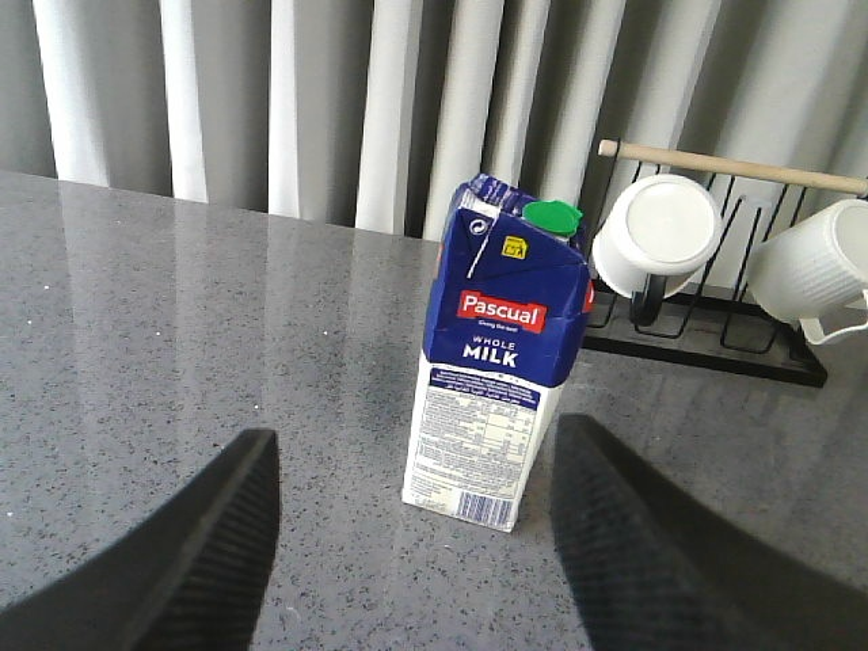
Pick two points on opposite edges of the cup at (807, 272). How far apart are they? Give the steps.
True size ~ 11.0 cm
Opposite edges: (807, 219), (807, 339)
Size in pixels = 339 - 219 = 120 px
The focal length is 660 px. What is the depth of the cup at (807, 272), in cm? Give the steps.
Depth = focal length * true size / size in pixels = 660 * 11.0 / 120 = 60.5 cm
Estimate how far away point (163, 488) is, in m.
0.41
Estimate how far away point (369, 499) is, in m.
0.42
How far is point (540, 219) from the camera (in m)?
0.35
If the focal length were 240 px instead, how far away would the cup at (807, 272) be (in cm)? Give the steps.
Depth = focal length * true size / size in pixels = 240 * 11.0 / 120 = 22.0 cm
